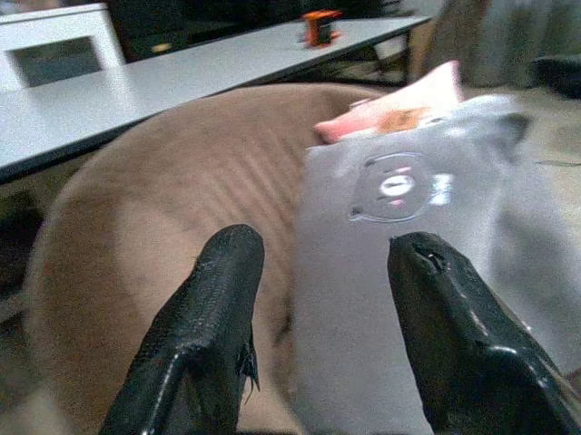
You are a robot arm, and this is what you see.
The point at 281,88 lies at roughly 29.2 inches from the camera.
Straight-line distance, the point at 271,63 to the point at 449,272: 36.3 inches.
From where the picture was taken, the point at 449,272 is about 2.9 inches away.
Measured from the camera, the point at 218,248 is 3.2 inches away.
